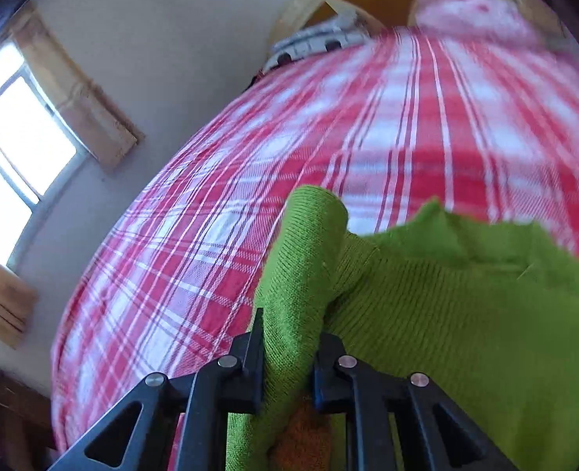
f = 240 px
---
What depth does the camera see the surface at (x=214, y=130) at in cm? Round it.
67 cm
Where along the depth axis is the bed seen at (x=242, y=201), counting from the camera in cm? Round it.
30 cm
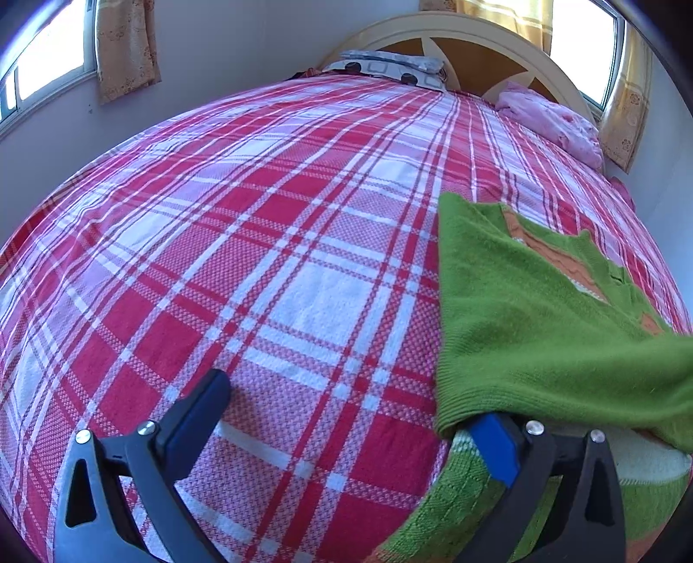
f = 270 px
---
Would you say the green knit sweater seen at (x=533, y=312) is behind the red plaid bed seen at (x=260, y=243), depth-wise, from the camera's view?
no
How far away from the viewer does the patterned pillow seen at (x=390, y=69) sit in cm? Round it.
82 cm
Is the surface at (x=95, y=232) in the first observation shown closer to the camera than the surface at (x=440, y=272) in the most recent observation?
no
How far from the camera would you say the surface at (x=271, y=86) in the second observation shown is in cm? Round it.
56 cm
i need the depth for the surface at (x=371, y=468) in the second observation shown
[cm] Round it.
8 cm
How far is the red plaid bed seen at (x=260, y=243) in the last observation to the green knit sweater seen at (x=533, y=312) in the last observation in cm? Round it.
16 cm
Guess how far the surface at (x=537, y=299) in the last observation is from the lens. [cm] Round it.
12 cm
